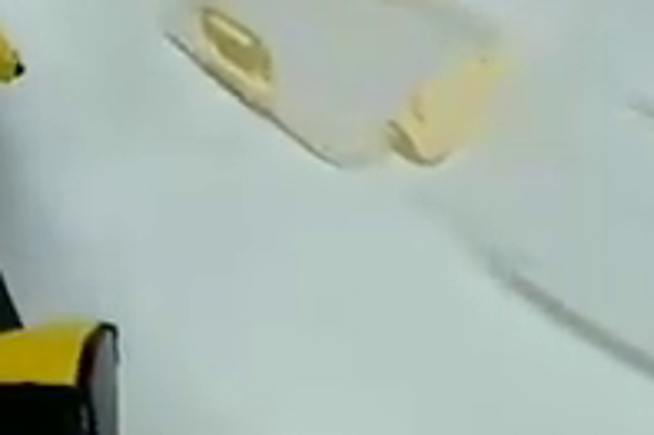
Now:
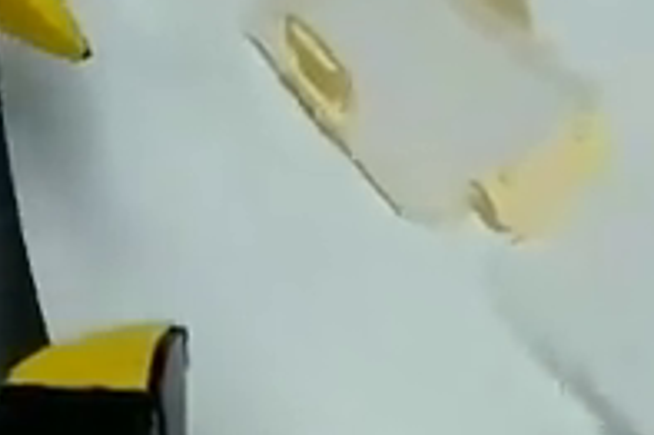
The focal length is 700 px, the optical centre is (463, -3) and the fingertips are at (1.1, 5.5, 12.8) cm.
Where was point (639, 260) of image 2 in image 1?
[554, 168]
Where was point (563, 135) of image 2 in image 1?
[469, 67]
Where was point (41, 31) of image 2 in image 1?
out of view
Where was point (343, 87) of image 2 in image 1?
[261, 59]
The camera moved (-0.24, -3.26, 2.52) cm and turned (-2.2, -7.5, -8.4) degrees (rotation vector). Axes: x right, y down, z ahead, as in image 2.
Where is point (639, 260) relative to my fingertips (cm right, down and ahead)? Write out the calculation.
In image 1: (554, 168)
Lens distortion: too large to triangulate
Depth by eye ≈ 24.0 cm
Right of the camera ≈ 6.5 cm
Down from the camera ≈ 9.7 cm
Offset = (right, down, depth) - fingertips = (6.5, 9.7, 24.0) - (1.1, 5.5, 12.8) = (5.4, 4.2, 11.2) cm
Between the fingers? no
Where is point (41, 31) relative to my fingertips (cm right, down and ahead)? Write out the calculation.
In image 1: out of view, so can't triangulate
Depth by eye ≈ 21.3 cm
Right of the camera ≈ -14.8 cm
Down from the camera ≈ 1.2 cm
Offset = (right, down, depth) - fingertips = (-14.8, 1.2, 21.3) - (1.1, 5.5, 12.8) = (-15.9, -4.3, 8.5) cm
Between the fingers? no
